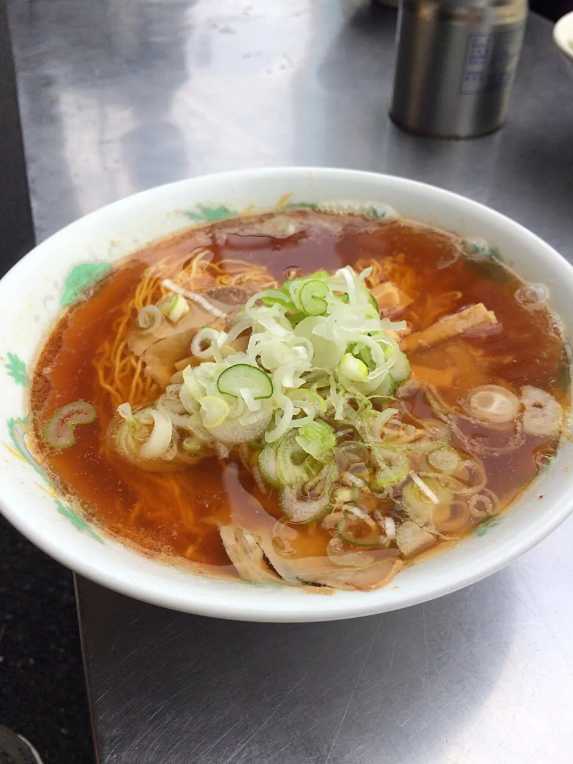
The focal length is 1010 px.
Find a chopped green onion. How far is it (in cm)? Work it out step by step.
Position in the image: (245, 381)
Opposite edges: (217, 377), (272, 385)
Span in the image = √((272 - 217)² + (385 - 377)²) = 56 px
True span ≈ 1.9 cm
Distance from the camera = focal length · true span / span in the image = 1010 · 1.9 / 56 = 34.3 cm
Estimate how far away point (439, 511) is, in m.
0.337
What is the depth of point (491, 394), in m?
0.369
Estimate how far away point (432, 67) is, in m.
0.508
